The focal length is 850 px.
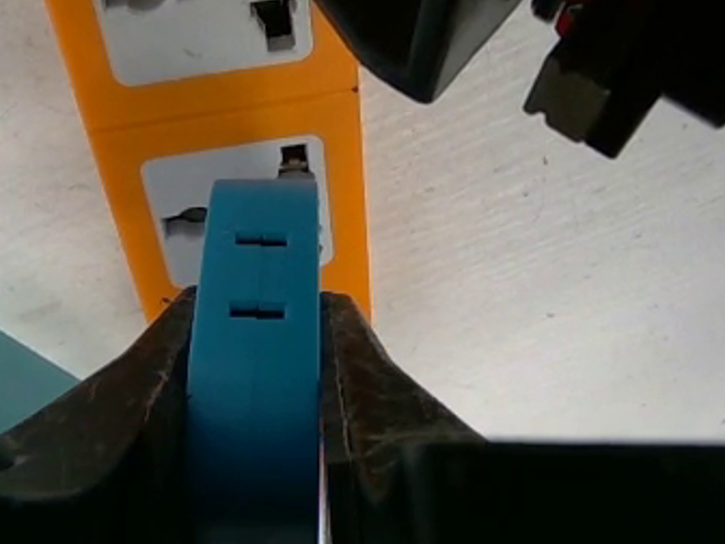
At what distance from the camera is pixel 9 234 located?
0.638ft

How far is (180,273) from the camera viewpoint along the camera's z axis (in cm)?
17.1

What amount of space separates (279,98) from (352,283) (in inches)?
2.05

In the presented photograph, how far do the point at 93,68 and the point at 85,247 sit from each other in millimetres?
76

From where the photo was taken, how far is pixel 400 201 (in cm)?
21.0

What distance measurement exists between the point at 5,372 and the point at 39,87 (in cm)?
8.0

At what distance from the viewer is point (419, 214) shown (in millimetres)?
215

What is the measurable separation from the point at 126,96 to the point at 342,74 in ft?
0.121

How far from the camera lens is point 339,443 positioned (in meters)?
0.085

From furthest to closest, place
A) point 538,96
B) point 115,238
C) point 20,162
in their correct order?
point 115,238 → point 20,162 → point 538,96

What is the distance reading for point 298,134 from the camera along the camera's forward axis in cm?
15.1

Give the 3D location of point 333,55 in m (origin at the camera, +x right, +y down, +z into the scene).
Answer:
(-0.005, -0.037, 0.141)

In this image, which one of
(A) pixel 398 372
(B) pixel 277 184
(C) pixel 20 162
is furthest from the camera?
(C) pixel 20 162

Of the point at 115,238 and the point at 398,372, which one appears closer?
the point at 398,372

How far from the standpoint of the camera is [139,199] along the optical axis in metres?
0.156

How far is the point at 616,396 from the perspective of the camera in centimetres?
28.9

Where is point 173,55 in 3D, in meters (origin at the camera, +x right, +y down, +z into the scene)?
(-0.031, -0.036, 0.135)

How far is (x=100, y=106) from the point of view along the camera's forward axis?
140 mm

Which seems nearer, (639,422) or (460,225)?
(460,225)

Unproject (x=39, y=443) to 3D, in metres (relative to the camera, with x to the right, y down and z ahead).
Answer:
(-0.031, 0.016, 0.080)

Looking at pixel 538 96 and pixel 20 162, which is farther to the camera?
pixel 20 162

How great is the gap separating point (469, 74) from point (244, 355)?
105mm

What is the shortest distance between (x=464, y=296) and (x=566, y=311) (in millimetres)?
34
